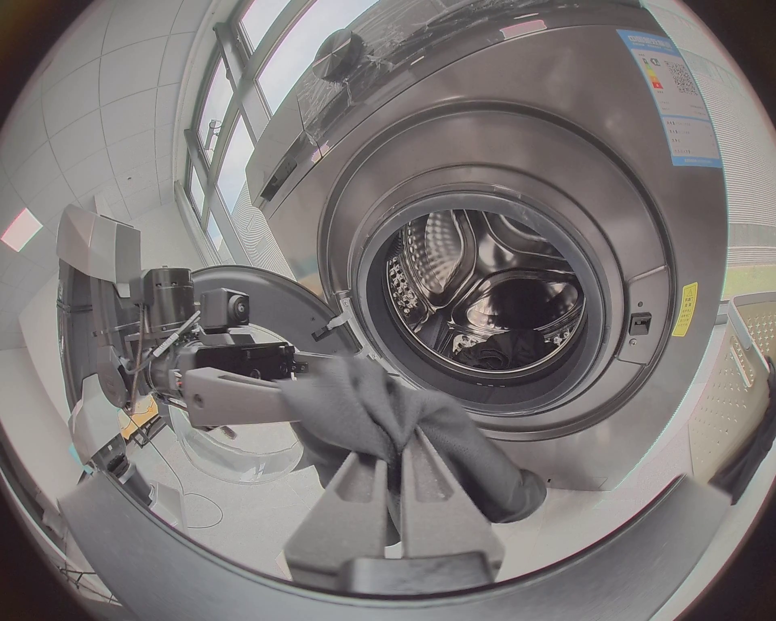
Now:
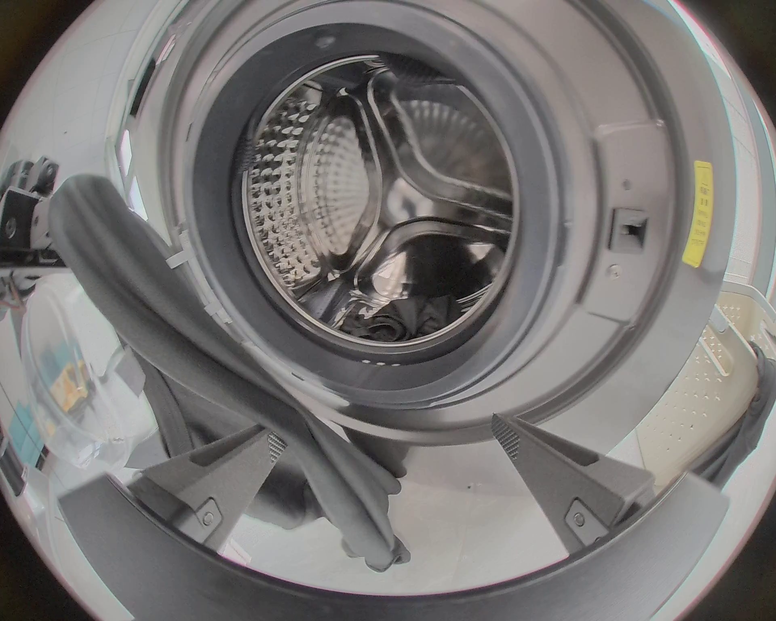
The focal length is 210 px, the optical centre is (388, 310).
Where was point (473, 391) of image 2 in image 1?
[558, 403]
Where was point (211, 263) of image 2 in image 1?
[375, 325]
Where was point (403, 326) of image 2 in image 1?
[504, 357]
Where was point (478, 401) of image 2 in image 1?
[561, 409]
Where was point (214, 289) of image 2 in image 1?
[372, 341]
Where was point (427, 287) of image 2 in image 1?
[511, 318]
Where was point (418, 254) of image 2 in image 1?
[506, 293]
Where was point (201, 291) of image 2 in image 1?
[358, 341]
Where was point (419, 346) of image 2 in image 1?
[519, 373]
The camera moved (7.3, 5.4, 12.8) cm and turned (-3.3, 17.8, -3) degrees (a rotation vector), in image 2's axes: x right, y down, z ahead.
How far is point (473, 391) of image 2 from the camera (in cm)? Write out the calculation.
In image 1: (558, 403)
Lens distortion: too large to triangulate
Depth by eye ~ 15.4 cm
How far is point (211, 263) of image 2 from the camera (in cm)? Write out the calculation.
In image 1: (375, 325)
Lens distortion: too large to triangulate
Depth by eye ~ 19.0 cm
